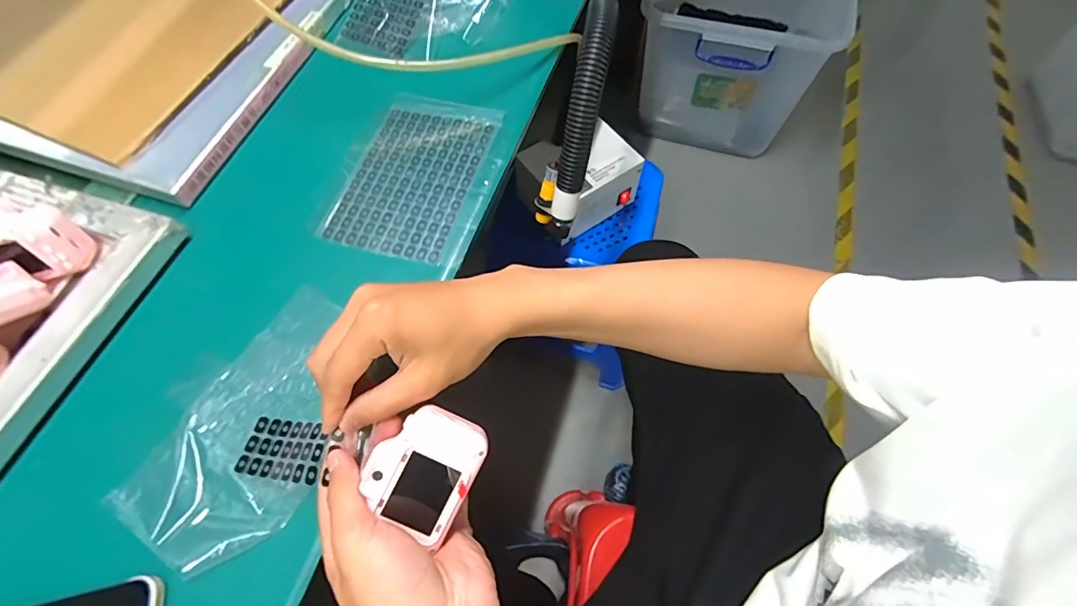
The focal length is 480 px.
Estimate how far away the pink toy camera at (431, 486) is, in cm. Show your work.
Edges: (446, 410), (388, 522)
True span ≈ 7.7 cm
Span in the image = √((446 − 388)² + (522 − 410)²) = 126 px
Depth = focal length × true span ÷ span in the image = 480 × 7.7 ÷ 126 = 29.3 cm
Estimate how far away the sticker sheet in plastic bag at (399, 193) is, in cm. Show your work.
Edges: (431, 100), (391, 258)
True span ≈ 14.8 cm
Span in the image = √((431 − 391)² + (258 − 100)²) = 163 px
Depth = focal length × true span ÷ span in the image = 480 × 14.8 ÷ 163 = 43.6 cm
